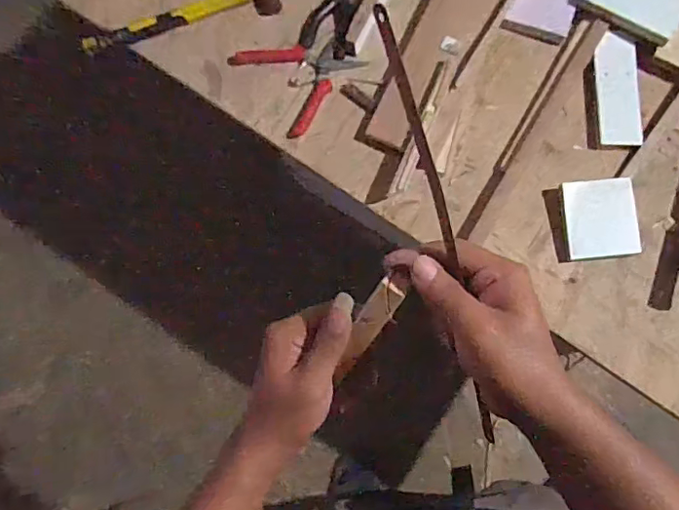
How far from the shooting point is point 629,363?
69.7 cm

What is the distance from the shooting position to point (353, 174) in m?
0.800

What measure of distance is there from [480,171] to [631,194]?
0.213 metres

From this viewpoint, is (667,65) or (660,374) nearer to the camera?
(660,374)

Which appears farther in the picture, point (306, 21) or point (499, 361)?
point (306, 21)

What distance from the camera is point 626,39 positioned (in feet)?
2.600

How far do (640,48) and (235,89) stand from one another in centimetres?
59.8

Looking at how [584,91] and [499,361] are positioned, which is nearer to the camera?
[499,361]

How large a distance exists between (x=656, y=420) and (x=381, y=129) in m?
0.553

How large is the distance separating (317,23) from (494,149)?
1.054 feet

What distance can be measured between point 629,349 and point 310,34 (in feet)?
2.119

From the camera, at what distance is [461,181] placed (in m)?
0.780

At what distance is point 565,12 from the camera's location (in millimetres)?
812

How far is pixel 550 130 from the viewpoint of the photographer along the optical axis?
0.785m

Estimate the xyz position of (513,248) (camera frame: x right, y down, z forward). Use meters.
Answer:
(0.244, -0.010, 0.737)

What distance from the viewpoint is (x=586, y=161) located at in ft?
2.531

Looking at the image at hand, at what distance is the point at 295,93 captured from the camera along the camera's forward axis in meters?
0.833

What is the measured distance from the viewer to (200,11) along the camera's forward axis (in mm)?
867

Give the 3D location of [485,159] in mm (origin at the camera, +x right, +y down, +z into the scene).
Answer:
(214, -138, 785)

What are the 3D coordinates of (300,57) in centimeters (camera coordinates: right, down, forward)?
(-5.2, -28.7, 84.3)

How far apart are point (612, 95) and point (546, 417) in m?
0.624

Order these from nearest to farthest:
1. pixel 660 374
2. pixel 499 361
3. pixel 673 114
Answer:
pixel 499 361 < pixel 660 374 < pixel 673 114

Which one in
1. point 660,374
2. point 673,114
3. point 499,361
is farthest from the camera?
point 673,114
